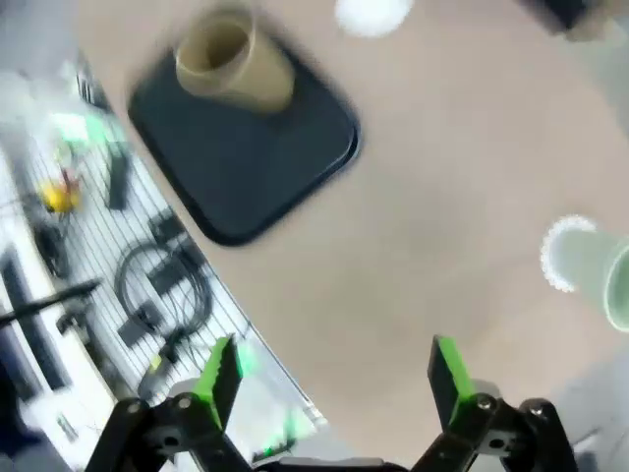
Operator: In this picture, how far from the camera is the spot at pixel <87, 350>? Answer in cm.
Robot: 74.6
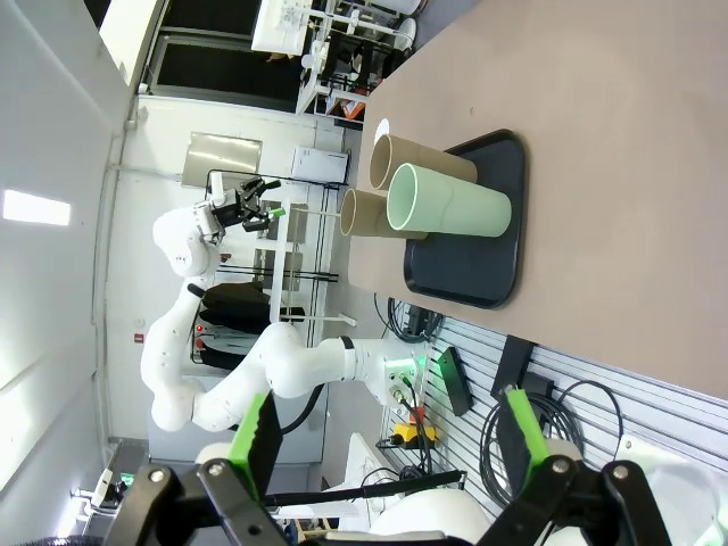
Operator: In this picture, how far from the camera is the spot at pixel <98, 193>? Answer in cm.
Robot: 334.7
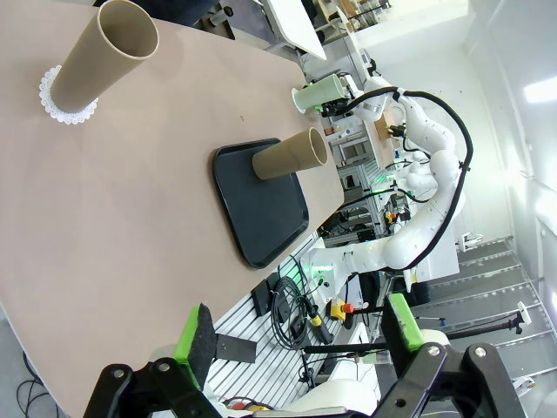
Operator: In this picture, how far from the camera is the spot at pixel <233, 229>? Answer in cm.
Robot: 60.6
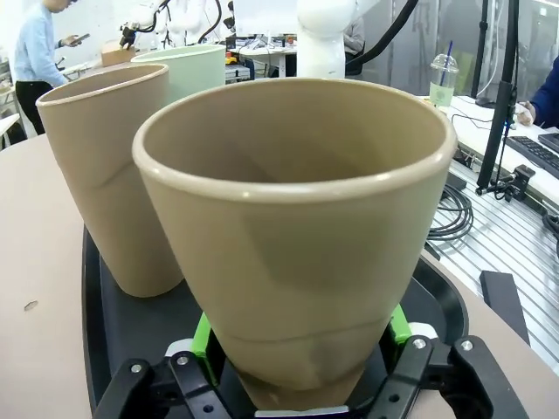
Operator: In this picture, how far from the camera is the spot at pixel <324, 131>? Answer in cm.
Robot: 11.0
